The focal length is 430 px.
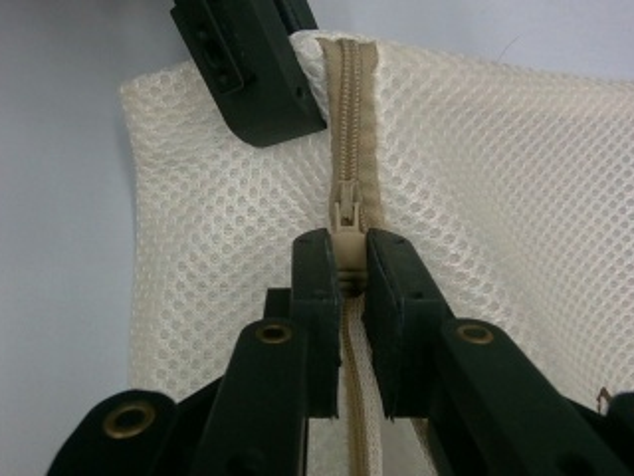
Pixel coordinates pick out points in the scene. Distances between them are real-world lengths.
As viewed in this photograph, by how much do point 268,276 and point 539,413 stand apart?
0.076 metres

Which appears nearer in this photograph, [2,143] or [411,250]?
[411,250]

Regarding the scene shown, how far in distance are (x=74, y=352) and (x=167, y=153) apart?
6.8 centimetres

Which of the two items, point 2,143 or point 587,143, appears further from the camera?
point 587,143

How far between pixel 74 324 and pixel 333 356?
0.317 feet

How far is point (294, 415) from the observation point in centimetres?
5.4

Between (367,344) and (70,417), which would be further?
(70,417)

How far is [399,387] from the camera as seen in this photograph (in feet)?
0.251

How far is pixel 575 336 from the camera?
0.514ft

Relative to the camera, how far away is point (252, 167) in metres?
0.118

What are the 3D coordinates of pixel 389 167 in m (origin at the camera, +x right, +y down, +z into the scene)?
(0.019, -0.018, 0.113)

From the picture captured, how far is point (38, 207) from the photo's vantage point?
5.47 inches

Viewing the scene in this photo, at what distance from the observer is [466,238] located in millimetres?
120

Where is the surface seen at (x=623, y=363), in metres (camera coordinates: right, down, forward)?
(0.108, 0.044, 0.153)

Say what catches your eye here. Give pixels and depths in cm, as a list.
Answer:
- zipper (347, 110): 11.0 cm

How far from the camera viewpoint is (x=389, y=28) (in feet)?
0.597

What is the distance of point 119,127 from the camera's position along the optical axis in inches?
5.90
